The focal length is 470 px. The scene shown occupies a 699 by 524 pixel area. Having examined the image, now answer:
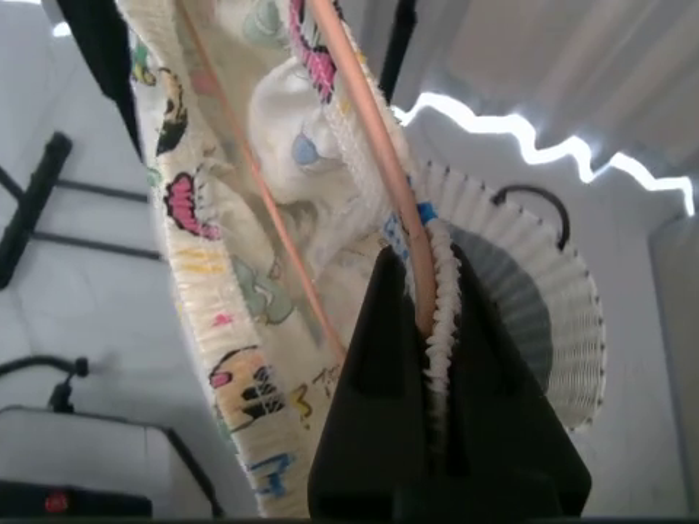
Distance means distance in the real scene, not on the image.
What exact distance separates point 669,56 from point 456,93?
1.868ft

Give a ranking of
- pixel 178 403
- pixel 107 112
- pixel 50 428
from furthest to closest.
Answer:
pixel 107 112 > pixel 178 403 > pixel 50 428

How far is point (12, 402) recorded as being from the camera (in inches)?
38.51

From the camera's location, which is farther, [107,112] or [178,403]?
[107,112]

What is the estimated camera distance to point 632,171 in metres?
1.475

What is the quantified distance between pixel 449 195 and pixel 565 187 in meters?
0.773

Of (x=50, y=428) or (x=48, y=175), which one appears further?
(x=48, y=175)

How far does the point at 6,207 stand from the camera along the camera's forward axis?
112.7 cm

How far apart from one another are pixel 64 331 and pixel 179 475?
497 mm

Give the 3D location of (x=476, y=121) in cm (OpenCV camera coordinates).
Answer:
(40.7, -44.9, 147.7)

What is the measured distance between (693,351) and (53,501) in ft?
4.663

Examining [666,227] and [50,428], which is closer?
[50,428]

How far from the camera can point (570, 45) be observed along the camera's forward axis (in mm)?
1185

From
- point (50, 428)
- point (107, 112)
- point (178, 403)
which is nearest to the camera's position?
point (50, 428)

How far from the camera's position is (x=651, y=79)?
1.206m

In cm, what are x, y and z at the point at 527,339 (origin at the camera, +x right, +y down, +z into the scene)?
(35.8, 15.6, 92.4)

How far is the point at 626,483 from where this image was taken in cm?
109.4

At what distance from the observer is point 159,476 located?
2.440 ft

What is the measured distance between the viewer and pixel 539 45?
1210 mm

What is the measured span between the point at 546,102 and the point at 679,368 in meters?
0.835

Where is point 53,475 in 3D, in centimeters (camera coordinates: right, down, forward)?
(-44.5, 32.2, 72.8)

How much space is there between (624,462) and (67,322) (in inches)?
52.79

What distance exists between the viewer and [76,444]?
74.9cm
